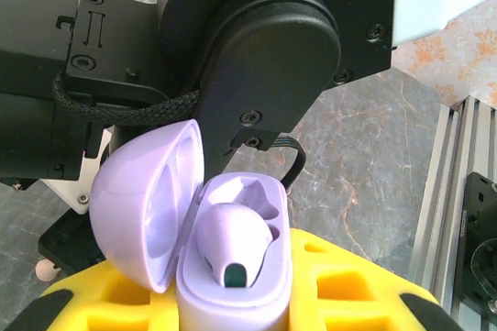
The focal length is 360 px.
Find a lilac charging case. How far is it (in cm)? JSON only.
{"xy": [130, 237], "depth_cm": 5.4}
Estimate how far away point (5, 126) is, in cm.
11.9
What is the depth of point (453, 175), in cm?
48.7
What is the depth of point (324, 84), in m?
0.098
